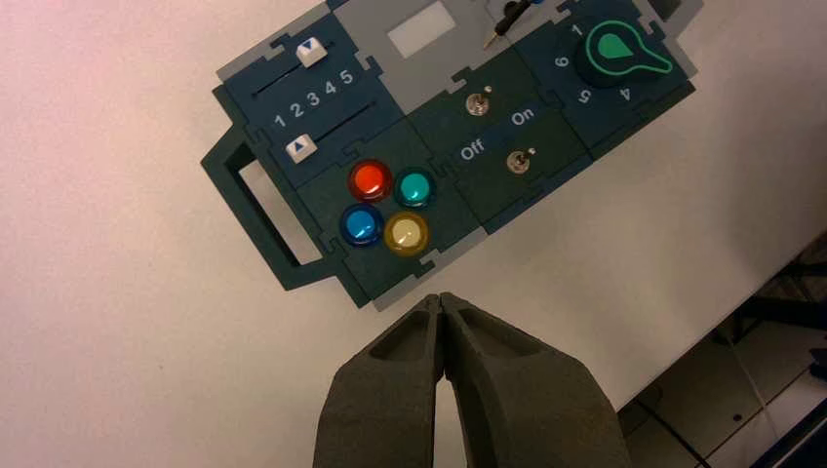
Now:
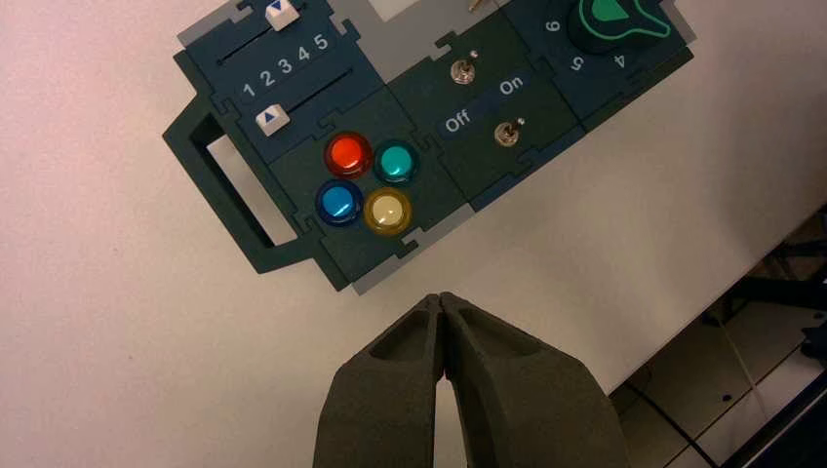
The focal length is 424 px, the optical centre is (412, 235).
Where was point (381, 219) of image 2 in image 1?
[401, 241]
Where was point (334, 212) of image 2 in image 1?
[357, 233]
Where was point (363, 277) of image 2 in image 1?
[383, 295]
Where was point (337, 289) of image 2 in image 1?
[359, 306]
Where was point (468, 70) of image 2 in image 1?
[482, 103]
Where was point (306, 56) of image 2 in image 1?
[333, 89]
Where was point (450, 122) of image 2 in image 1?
[465, 150]
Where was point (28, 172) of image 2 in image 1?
[74, 192]
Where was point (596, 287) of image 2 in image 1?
[605, 306]
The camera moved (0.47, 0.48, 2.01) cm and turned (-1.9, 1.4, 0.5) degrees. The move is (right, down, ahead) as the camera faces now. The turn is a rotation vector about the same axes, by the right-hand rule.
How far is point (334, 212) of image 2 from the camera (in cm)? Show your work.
Match in image 1: (357, 233)
Lens distortion: small
With the camera's turn undone = (357, 233) rotated by (1.9, -1.4, -0.5) degrees = (346, 219)
Shift in x = 346 - 334 = 12 px
Pixels from centre = 346 - 412 = -66 px
Depth = (focal length × move right - pixels from centre × move ahead) / shift = (424 × 0.47 - (-66) × 2.01) / 12 = (199.28 - (-132.66)) / 12 = 331.94 / 12 = 27.7 cm
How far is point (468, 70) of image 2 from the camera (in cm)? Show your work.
Match in image 1: (482, 103)
Lens distortion: small
With the camera's turn undone = (482, 103) rotated by (1.9, -1.4, -0.5) degrees = (471, 87)
Shift in y = 87 - 70 = 17 px
Pixels from centre = 87 - 235 = -148 px
Depth = (focal length × move down - pixels from centre × move ahead) / shift = (424 × 0.48 - (-148) × 2.01) / 17 = (203.52 - (-297.48)) / 17 = 501 / 17 = 29.5 cm
